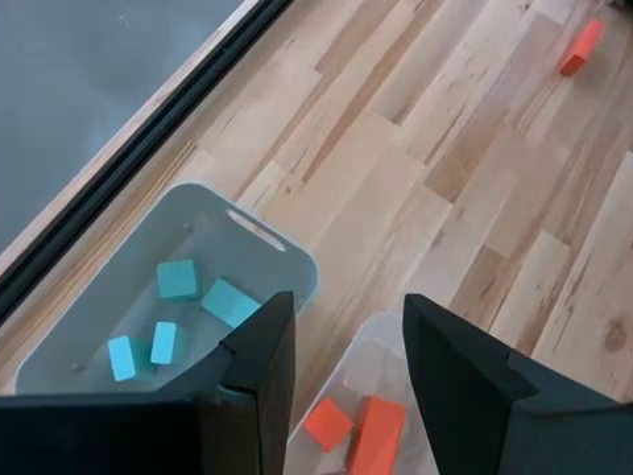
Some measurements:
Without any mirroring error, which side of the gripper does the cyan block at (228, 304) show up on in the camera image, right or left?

left

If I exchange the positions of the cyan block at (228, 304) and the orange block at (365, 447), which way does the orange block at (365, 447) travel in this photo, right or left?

left

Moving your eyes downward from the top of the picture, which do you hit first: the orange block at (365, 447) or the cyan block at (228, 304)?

the cyan block

